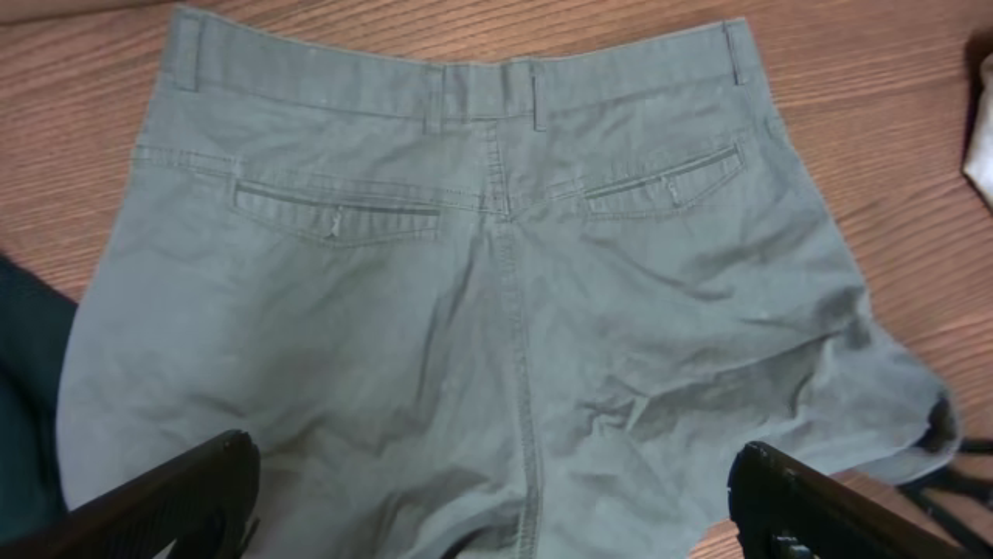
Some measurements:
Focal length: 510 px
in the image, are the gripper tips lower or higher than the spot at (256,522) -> Higher
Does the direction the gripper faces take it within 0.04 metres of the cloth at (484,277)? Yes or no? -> No
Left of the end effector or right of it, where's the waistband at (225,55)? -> Left
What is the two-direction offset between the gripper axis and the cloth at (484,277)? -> 0.009 metres to the left, then 0.081 metres down
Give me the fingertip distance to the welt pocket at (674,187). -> Roughly 0.338 metres
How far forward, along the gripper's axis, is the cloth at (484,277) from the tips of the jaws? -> Roughly 0.248 metres
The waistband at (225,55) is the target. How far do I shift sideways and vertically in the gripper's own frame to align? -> 0.180 metres to the left, then 0.061 metres up
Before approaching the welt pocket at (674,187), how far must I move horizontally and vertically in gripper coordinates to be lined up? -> 0.135 metres to the right, then 0.033 metres down
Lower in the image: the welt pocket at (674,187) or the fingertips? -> The fingertips
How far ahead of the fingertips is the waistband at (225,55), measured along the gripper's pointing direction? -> Roughly 0.290 metres
